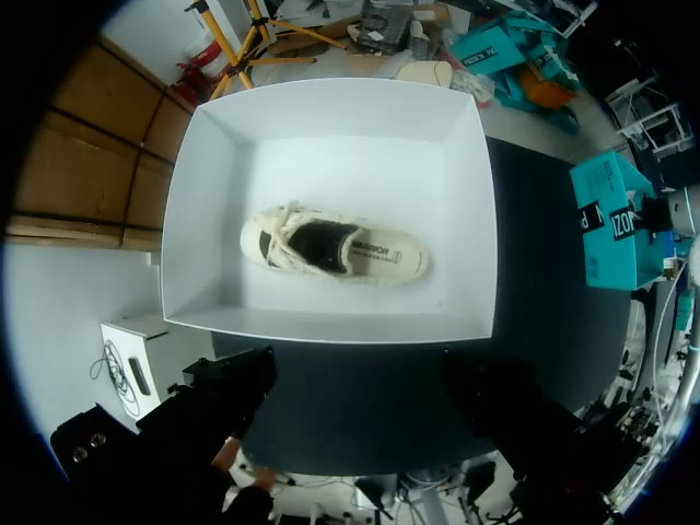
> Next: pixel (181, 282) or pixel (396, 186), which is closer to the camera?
Pixel (181, 282)
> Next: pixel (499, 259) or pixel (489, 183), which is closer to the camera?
Pixel (489, 183)
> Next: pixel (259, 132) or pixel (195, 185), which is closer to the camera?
Pixel (195, 185)
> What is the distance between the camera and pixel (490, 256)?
About 21.2 centimeters
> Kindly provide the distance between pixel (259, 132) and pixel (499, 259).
About 46.1 centimeters
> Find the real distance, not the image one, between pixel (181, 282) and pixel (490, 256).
About 36.9 centimeters
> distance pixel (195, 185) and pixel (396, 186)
About 30.2 centimeters
